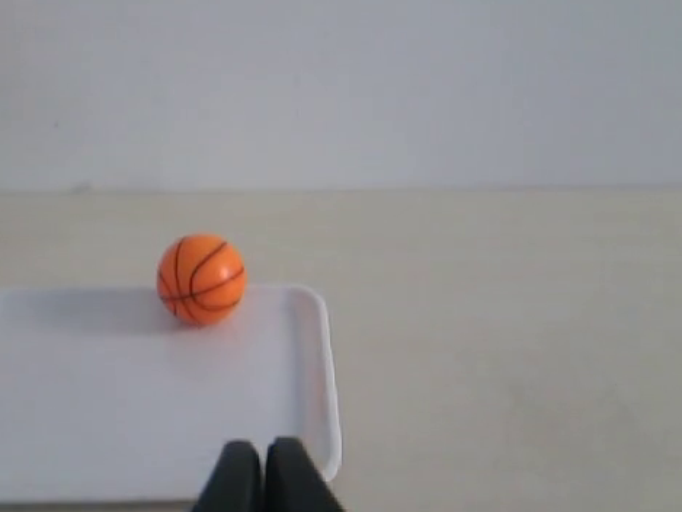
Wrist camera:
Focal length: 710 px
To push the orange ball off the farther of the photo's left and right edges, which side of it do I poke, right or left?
left

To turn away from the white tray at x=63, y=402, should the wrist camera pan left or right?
right

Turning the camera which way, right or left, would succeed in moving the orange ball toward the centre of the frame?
left

